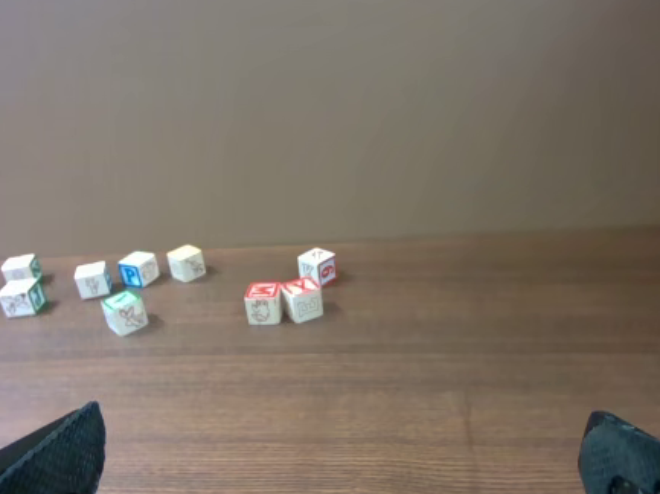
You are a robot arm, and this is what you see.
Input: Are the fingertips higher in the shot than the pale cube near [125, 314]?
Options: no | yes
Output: no
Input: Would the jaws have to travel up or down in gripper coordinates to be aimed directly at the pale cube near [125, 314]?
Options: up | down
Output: down
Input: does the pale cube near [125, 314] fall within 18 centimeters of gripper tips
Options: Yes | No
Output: No
